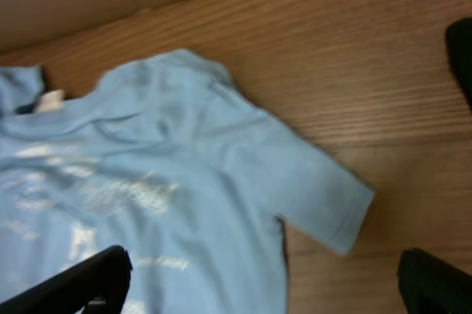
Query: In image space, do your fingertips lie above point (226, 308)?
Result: yes
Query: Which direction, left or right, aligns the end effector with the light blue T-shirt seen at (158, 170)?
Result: left
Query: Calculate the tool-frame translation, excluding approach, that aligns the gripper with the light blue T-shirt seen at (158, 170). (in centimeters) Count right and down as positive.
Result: [-10.9, 6.4]
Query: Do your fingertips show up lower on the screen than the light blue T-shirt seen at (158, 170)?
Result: yes
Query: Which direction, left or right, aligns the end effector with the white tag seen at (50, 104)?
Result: left
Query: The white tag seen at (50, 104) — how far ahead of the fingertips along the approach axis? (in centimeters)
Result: 24.4
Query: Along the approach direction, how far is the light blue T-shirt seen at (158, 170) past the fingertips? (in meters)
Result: 0.191
